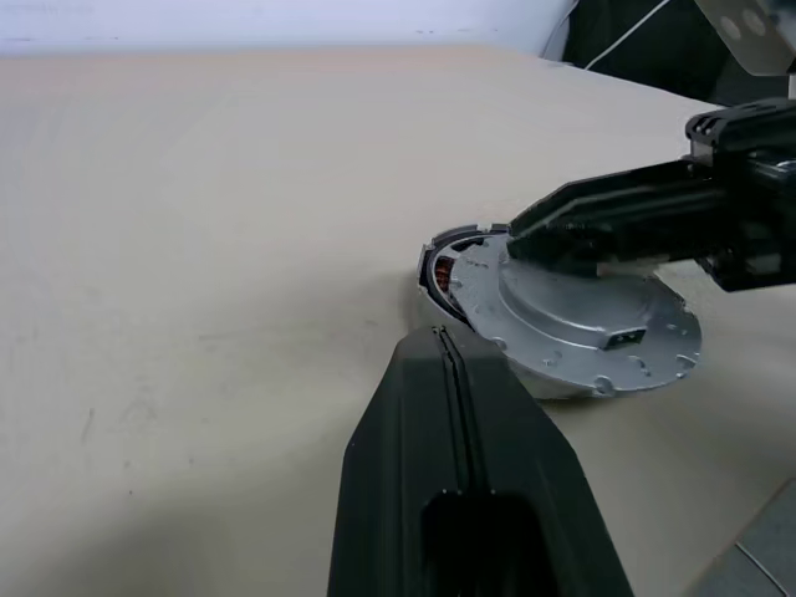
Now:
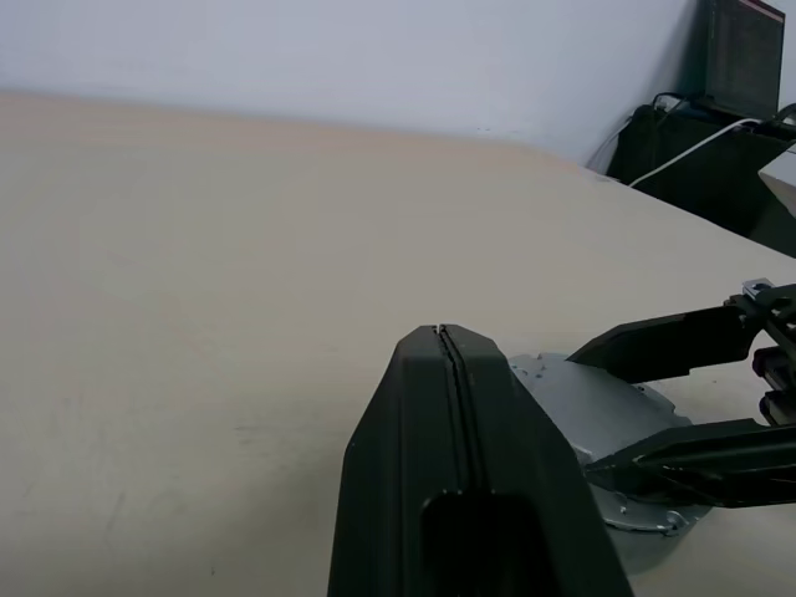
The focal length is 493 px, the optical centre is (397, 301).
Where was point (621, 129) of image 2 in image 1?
[570, 11]
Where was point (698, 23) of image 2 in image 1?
out of view
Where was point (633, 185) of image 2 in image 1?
[589, 68]
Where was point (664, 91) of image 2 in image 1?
out of view
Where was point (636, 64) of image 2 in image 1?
out of view
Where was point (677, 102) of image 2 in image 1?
out of view
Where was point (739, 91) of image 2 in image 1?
out of view
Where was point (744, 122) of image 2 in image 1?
out of view
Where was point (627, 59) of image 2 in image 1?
out of view
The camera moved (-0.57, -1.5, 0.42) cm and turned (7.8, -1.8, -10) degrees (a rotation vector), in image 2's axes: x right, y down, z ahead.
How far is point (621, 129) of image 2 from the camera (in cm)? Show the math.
Match in image 1: (570, 11)
Lens distortion: small
Without the rotation = (570, 11) rotated by (-7.8, 1.8, 10) degrees = (616, 125)
Disparity in x = 616 − 621 = -5 px, too small to triangulate
Depth by eye ≈ 92.5 cm
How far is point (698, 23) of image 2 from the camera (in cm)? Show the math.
Match in image 1: out of view, so can't triangulate
Depth by eye ≈ 88.7 cm
